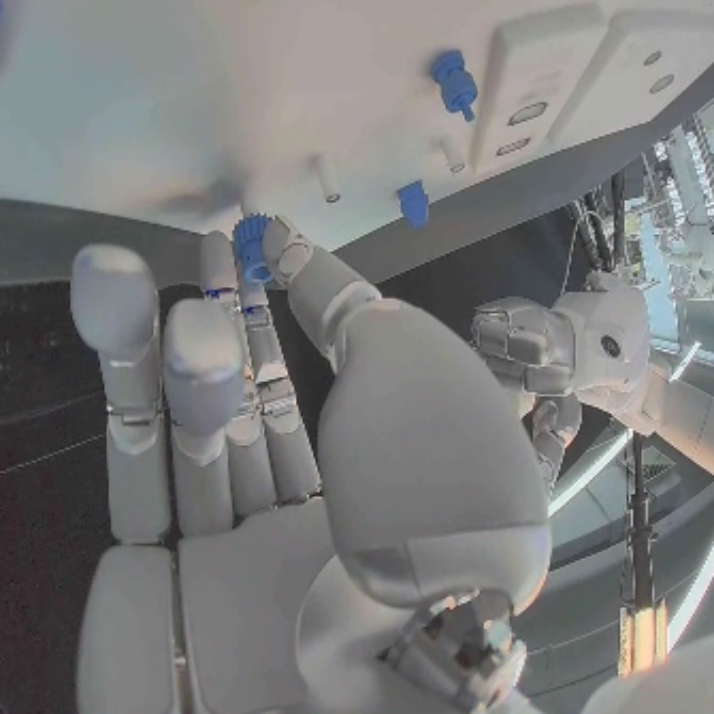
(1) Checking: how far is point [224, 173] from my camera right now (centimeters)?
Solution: Maybe 10.5 cm.
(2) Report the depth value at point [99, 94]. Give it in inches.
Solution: Maybe 1.7 in.
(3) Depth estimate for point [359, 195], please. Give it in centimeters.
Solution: I'd say 18.4 cm.
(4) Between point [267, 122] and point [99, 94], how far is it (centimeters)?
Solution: Estimated: 5.9 cm.
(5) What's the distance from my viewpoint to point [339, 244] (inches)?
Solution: The camera is 10.9 in from point [339, 244].
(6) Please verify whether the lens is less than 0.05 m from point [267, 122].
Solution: Nope.
